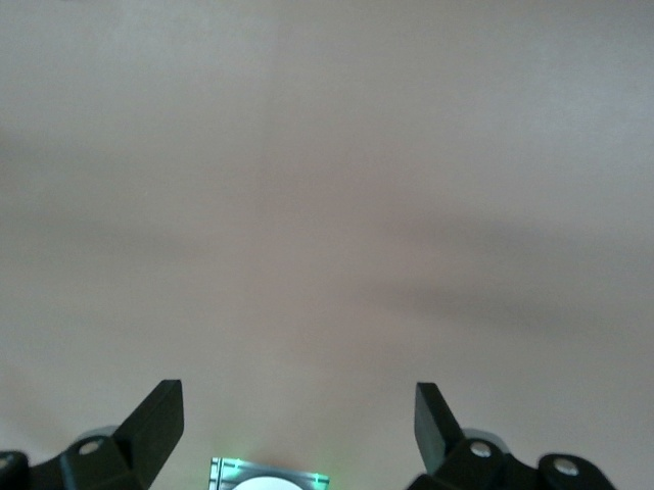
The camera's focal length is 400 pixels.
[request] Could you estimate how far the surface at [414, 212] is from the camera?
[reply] From the lens, the surface at [414, 212] is about 49.8 centimetres away.
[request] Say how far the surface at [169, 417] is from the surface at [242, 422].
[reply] As the crow flies, the surface at [169, 417] to the surface at [242, 422] is 52.9 centimetres.
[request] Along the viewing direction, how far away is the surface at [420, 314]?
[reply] The distance from the camera to the surface at [420, 314] is 54.3 centimetres.
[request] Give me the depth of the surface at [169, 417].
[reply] From where the picture was taken, the surface at [169, 417] is about 13.6 centimetres away.
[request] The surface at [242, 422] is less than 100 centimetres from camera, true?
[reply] yes
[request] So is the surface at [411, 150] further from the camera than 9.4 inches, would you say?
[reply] yes
